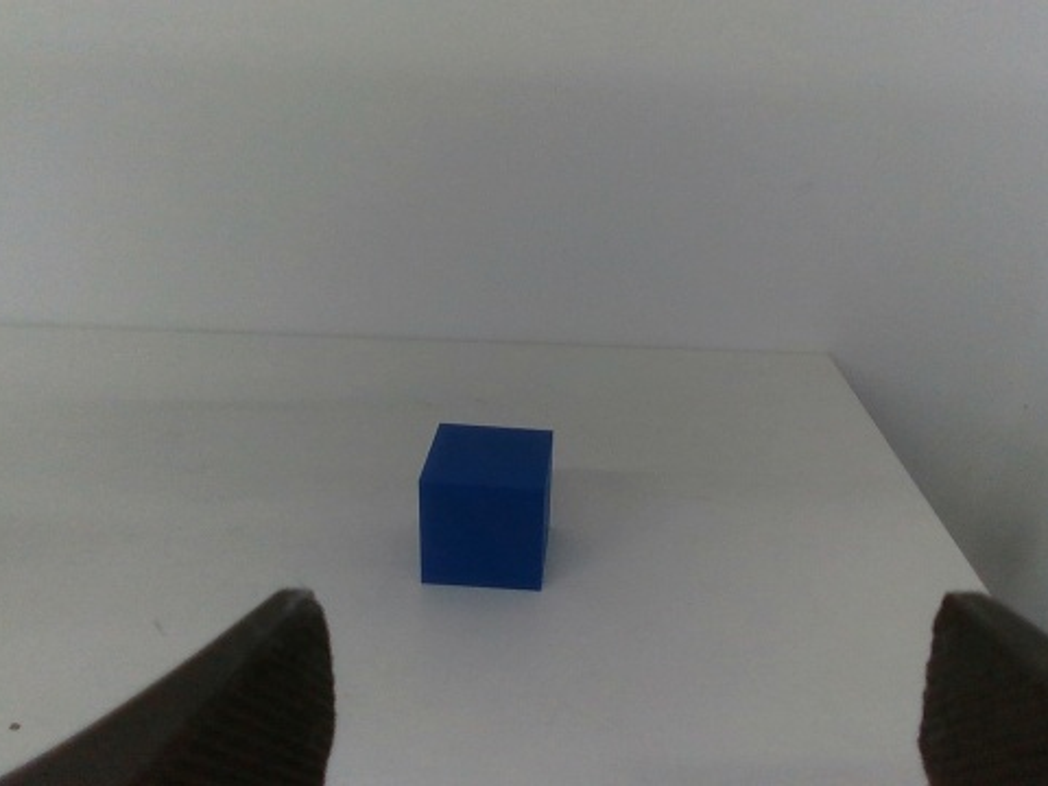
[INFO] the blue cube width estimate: 5.2 centimeters
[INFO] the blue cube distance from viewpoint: 39.7 centimeters
